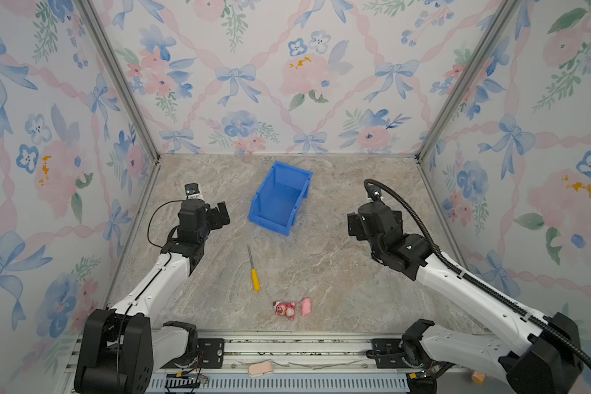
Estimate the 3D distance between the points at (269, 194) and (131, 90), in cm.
63.3
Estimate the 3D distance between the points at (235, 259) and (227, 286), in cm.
9.0
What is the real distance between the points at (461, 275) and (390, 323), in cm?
40.0
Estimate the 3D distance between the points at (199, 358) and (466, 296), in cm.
65.0
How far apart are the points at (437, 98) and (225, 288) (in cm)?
101.3
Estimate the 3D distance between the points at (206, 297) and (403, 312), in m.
0.593
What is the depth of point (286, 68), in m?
0.956
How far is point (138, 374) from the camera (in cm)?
41.6
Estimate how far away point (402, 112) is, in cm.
109.5
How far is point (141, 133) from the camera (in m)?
1.127
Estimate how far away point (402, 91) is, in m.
1.023
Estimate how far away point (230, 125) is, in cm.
114.3
